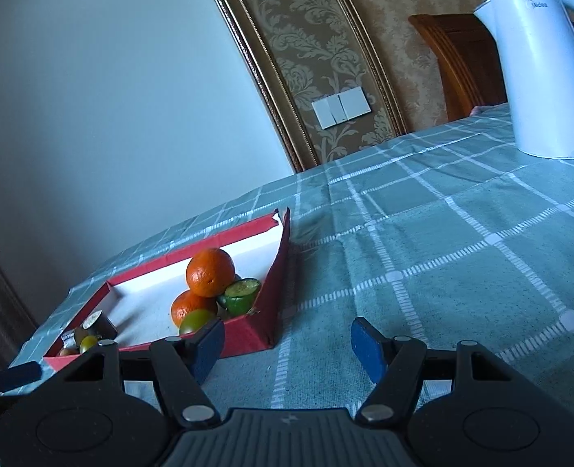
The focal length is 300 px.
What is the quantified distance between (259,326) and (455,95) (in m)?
1.081

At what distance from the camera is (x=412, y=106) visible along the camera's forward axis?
3.211ft

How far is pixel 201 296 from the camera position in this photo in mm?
262

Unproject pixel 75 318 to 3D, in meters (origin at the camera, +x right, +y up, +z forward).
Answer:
(-0.310, -0.119, 0.354)

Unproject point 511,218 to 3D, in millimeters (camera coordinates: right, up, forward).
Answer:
(202, 17, 222)

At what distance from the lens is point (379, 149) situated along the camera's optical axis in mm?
618

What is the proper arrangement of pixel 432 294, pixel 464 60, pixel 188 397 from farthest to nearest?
pixel 464 60
pixel 432 294
pixel 188 397

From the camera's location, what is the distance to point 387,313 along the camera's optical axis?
19.5 cm

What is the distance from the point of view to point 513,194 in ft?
0.818

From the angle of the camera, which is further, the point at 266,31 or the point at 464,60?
the point at 464,60

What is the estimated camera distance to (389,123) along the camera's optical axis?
36.45 inches

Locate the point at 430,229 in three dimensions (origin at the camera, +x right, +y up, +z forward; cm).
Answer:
(13.5, 0.5, 26.6)

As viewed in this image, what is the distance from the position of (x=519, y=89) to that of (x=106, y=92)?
1.079m

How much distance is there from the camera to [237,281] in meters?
0.259

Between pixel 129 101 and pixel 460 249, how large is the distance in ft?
3.267

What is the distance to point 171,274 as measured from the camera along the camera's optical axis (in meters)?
0.415

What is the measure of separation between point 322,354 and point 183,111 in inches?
35.55

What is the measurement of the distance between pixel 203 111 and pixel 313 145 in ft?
1.198

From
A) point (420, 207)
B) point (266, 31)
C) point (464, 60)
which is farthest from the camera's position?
point (464, 60)

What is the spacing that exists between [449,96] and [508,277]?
1026mm

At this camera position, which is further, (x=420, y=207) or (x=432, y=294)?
(x=420, y=207)

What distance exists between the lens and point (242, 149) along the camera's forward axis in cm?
94.4

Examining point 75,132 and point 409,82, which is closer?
point 75,132
